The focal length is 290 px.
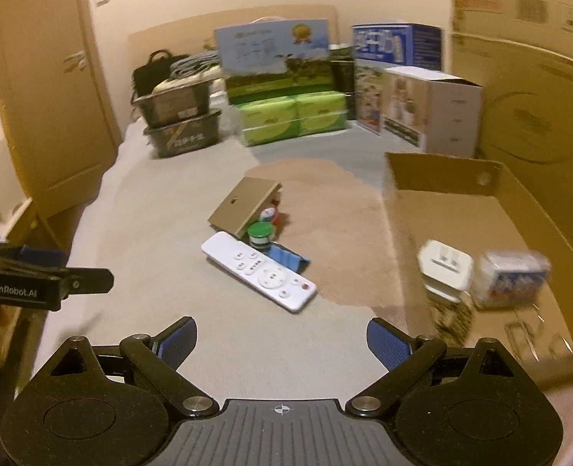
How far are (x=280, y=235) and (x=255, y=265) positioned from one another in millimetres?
76

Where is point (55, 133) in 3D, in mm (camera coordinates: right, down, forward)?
(-1497, -680, 1338)

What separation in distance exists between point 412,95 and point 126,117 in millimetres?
1733

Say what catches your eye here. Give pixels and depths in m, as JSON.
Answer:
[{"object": "cardboard box", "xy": [440, 172], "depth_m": 0.395}, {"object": "white charger", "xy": [446, 268], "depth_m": 0.253}]

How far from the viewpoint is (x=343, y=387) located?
205mm

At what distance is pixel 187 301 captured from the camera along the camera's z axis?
0.967 ft

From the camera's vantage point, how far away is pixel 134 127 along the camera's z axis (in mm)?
1079

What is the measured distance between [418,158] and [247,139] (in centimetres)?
38.7

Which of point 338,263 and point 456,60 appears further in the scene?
point 456,60

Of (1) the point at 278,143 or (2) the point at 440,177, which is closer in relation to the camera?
(2) the point at 440,177

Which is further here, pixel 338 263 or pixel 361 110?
pixel 361 110

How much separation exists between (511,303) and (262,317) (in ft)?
0.863

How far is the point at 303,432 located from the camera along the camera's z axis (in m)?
0.046

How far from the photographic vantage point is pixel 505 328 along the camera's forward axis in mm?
216

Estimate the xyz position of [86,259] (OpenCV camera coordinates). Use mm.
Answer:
(-320, 37, 377)

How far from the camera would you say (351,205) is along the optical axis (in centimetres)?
41.0

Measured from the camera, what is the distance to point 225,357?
23.7cm

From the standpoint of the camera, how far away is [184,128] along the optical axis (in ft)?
2.092
